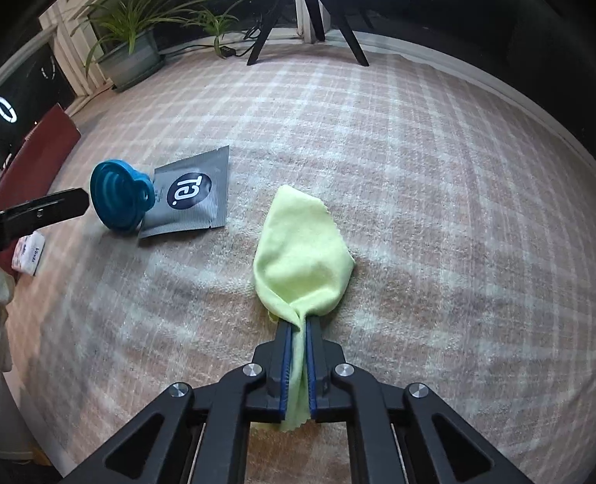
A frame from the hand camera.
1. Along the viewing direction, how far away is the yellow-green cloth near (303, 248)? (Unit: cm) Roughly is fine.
14 cm.
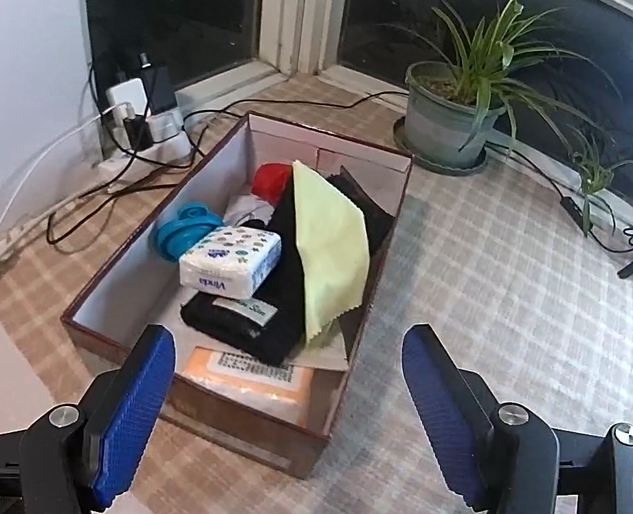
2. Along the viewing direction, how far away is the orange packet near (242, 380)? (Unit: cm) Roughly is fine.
26 cm.
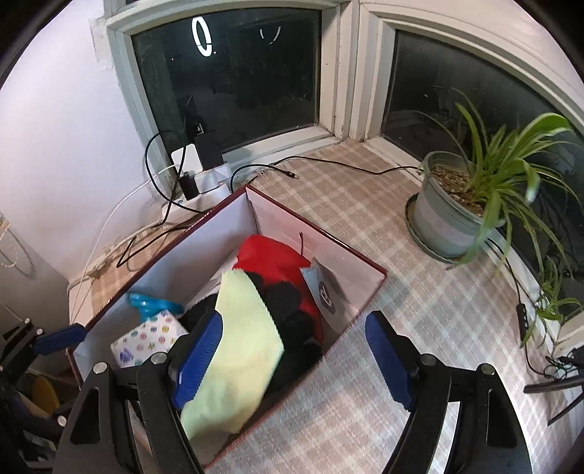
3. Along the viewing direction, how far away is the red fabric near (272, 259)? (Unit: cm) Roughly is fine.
23 cm.
